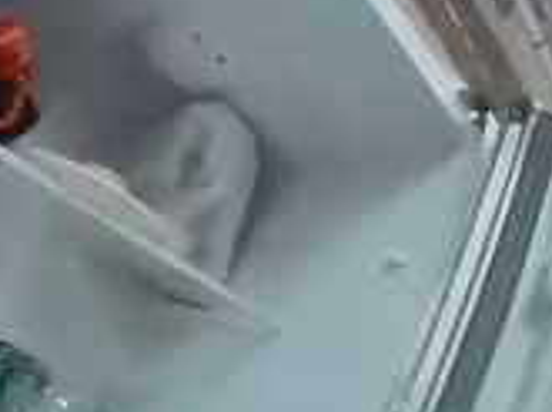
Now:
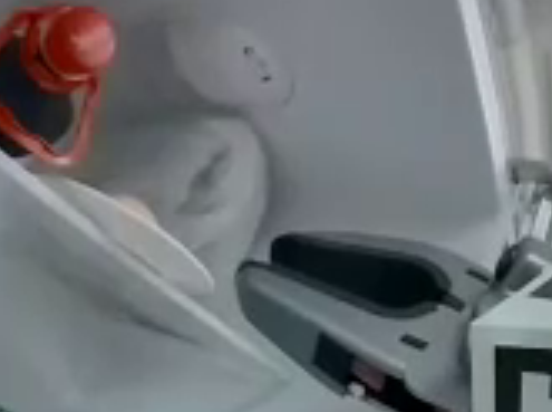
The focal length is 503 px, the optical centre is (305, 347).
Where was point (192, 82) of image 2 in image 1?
[166, 73]
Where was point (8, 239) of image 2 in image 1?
[53, 233]
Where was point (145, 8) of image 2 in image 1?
[123, 16]
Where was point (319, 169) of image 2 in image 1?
[300, 135]
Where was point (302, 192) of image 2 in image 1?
[294, 161]
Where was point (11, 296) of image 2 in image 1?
[59, 280]
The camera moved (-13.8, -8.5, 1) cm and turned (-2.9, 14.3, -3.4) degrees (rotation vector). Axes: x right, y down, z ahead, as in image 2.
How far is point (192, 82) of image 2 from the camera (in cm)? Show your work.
In image 1: (166, 73)
Lens distortion: too large to triangulate
Depth: about 41.7 cm
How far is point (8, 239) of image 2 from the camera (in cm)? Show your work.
In image 1: (53, 233)
Lens distortion: too large to triangulate
Depth: about 49.4 cm
